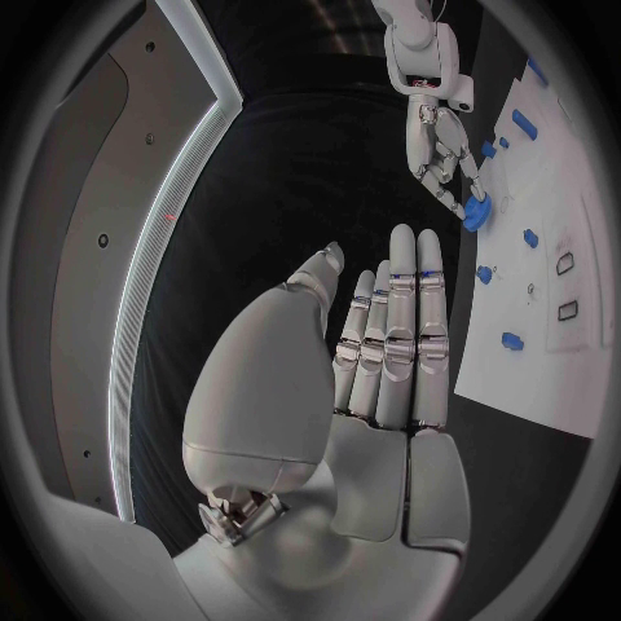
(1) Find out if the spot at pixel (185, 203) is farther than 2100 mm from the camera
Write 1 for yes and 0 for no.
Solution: 0
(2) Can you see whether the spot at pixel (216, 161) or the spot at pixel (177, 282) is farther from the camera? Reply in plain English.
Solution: Of the spot at pixel (216, 161) and the spot at pixel (177, 282), the one with the larger depth is the spot at pixel (216, 161).
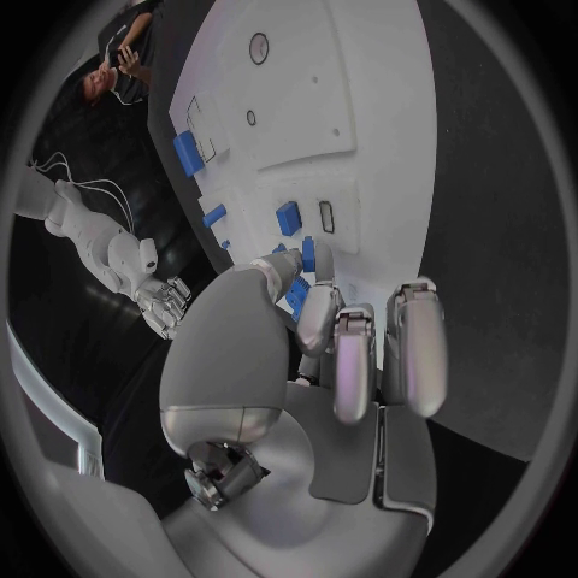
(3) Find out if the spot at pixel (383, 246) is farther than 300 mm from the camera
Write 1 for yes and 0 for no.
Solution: 0
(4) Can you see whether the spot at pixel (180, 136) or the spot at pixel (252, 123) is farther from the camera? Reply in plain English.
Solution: Of the spot at pixel (180, 136) and the spot at pixel (252, 123), the one with the larger depth is the spot at pixel (180, 136).
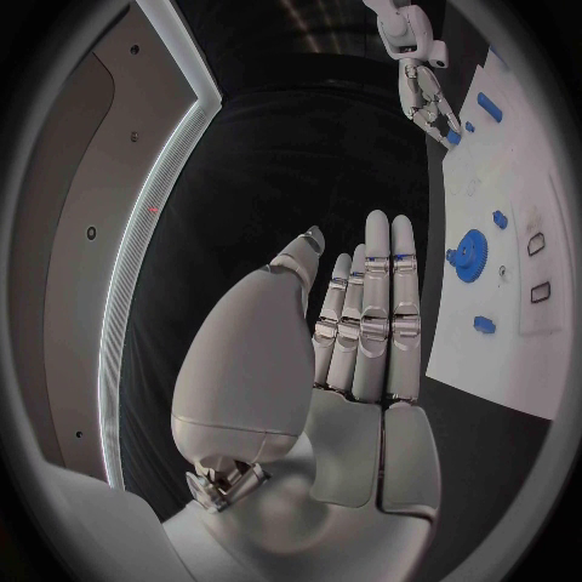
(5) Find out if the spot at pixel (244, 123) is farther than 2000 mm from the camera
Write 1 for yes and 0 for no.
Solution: 0
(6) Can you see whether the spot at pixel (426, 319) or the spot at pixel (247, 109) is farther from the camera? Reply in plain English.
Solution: Of the spot at pixel (426, 319) and the spot at pixel (247, 109), the one with the larger depth is the spot at pixel (247, 109).
